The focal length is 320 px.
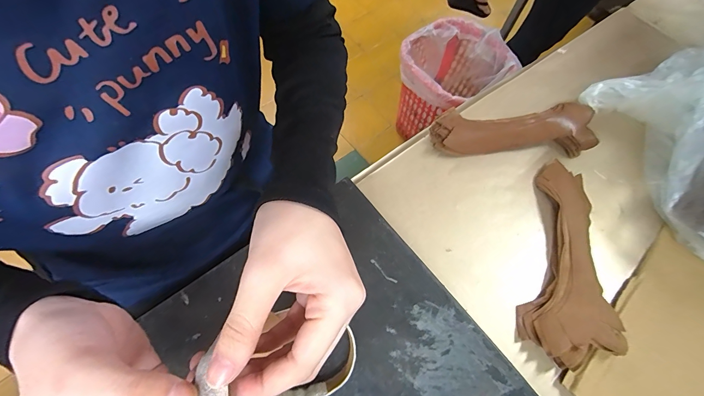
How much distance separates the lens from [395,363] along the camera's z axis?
0.953ft

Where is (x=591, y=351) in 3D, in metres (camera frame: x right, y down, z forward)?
(0.232, 0.148, 0.316)

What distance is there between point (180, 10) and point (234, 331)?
188mm

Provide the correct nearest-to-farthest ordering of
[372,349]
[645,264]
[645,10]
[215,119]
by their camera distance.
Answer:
1. [215,119]
2. [372,349]
3. [645,264]
4. [645,10]

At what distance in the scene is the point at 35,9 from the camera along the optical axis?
0.17 meters

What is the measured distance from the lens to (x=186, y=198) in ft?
0.95

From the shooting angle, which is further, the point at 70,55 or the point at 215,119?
the point at 215,119

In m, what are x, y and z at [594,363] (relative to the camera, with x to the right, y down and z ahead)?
(0.233, 0.159, 0.315)

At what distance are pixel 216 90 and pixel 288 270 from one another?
15.6 cm

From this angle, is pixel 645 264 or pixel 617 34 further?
pixel 617 34

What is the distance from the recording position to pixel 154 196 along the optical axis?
26.9 cm

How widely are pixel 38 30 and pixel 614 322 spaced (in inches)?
19.69

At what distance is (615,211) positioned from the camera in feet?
1.30

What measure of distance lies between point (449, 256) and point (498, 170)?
0.451 ft

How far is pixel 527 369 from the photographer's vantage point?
31.9cm

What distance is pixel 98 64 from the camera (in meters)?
0.19

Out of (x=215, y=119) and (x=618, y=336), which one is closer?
(x=215, y=119)

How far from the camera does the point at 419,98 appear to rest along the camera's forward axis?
103.2cm

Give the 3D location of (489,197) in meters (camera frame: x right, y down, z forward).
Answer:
(0.168, -0.001, 0.399)

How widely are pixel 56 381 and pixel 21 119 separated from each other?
14.3 cm

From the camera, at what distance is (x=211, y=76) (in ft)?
0.77

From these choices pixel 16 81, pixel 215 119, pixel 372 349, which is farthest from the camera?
pixel 372 349

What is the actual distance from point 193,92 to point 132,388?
0.604 ft
